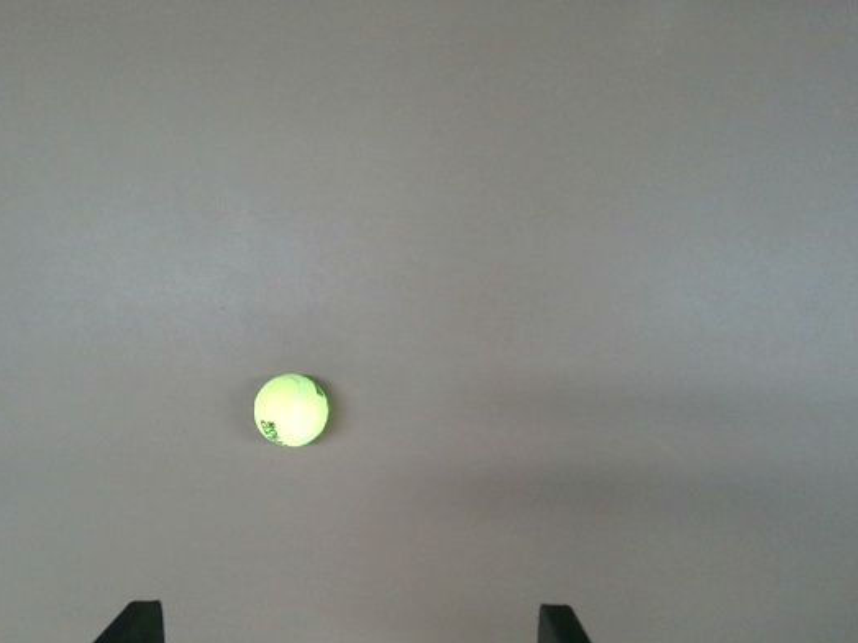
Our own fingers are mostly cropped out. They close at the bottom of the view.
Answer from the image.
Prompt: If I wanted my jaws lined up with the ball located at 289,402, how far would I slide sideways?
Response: Left by 8.2 centimetres.

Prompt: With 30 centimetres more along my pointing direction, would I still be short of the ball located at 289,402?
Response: Yes.

